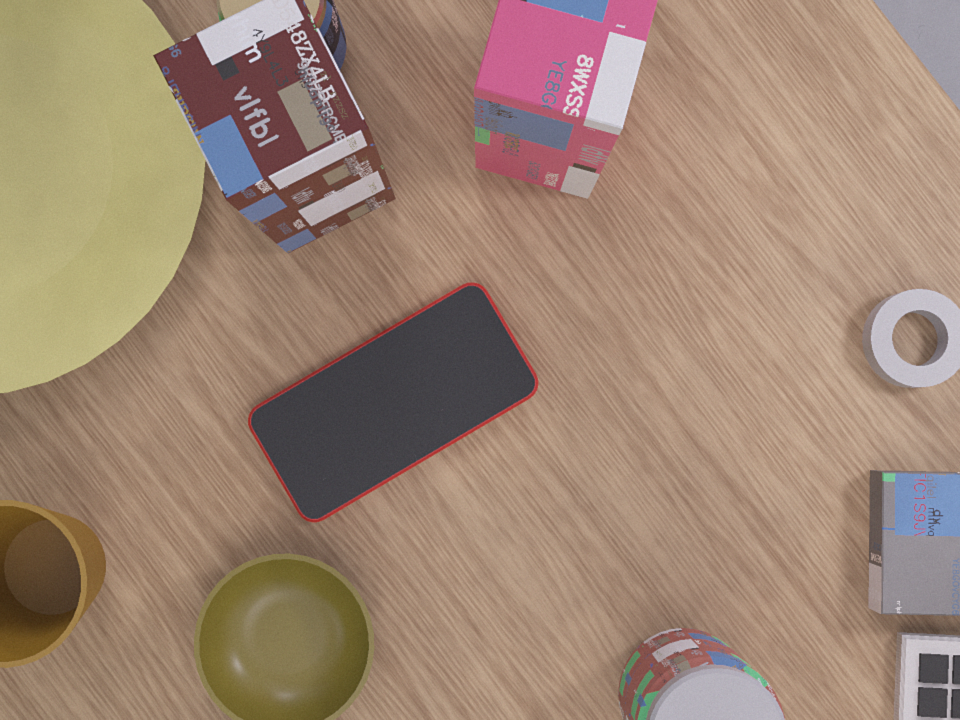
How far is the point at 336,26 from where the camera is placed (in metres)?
0.780

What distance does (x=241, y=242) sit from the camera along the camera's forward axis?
2.743 feet

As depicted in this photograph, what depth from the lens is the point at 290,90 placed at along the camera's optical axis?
633mm

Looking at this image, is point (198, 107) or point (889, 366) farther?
point (889, 366)

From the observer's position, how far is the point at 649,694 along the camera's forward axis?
2.368 feet

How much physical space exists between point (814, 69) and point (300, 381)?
0.350 metres

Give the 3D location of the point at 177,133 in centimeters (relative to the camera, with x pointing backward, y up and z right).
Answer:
(-82.2, 13.0, -17.3)

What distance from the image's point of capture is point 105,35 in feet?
2.718

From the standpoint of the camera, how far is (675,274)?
32.89 inches

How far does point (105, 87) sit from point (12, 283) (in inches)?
4.95

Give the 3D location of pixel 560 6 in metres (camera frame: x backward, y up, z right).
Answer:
(-0.636, 0.157, 0.036)

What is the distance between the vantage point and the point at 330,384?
82.4cm

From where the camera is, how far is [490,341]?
2.708 ft

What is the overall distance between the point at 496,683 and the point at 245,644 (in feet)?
0.478

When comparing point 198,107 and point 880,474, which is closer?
point 198,107

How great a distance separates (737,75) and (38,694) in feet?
1.773

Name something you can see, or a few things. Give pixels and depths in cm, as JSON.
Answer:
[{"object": "phone", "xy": [392, 402], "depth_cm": 82.4}, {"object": "cup", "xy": [43, 579], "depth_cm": 82.4}]
